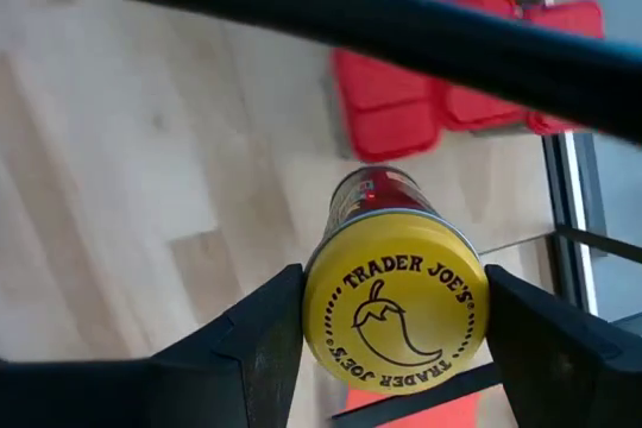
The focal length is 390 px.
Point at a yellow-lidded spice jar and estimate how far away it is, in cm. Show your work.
Location: (395, 312)
Opposite edges: (304, 277), (487, 284)
Apparent size = sqrt((487 - 304)^2 + (284 - 277)^2) = 183 px
Physical size ≈ 4.5 cm
Distance = focal length * physical size / apparent size = 390 * 4.5 / 183 = 9.6 cm
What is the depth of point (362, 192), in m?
0.130
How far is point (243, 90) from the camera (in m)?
0.296
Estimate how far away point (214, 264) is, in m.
0.313
